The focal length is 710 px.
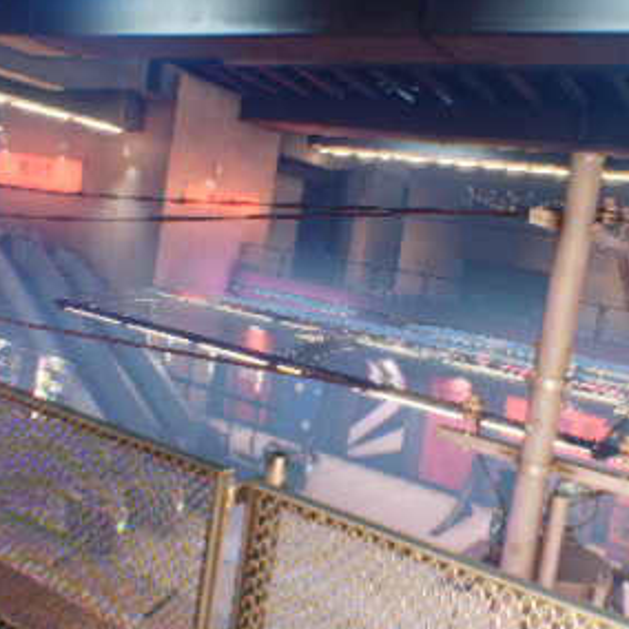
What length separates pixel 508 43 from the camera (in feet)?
47.1

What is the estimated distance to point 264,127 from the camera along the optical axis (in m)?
33.9

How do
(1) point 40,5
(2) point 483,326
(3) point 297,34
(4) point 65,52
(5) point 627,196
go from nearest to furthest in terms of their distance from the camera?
(3) point 297,34 → (1) point 40,5 → (4) point 65,52 → (2) point 483,326 → (5) point 627,196

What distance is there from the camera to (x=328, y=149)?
124ft

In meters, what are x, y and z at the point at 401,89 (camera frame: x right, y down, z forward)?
(3.54, -8.63, 26.93)

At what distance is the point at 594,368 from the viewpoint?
690 inches

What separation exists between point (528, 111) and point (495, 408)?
1118cm

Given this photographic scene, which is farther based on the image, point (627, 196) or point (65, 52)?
point (627, 196)

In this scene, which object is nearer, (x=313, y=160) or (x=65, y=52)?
(x=65, y=52)

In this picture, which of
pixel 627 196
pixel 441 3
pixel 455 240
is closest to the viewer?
pixel 441 3

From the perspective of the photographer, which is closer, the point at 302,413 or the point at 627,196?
the point at 302,413

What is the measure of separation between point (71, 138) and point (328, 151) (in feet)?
40.4

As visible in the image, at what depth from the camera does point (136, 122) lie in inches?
1245

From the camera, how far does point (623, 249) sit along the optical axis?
18.2ft

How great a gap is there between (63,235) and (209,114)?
923 centimetres

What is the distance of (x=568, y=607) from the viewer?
76.7 inches

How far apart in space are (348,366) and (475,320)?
20.7 feet

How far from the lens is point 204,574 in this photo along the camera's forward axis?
2835mm

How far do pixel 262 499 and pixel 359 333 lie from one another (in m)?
14.9

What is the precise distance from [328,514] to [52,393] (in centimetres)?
2672

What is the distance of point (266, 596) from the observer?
2956 millimetres

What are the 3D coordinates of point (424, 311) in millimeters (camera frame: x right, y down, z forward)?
(4635, -151, 28410)

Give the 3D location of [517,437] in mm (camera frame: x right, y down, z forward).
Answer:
(7706, 4590, 25601)
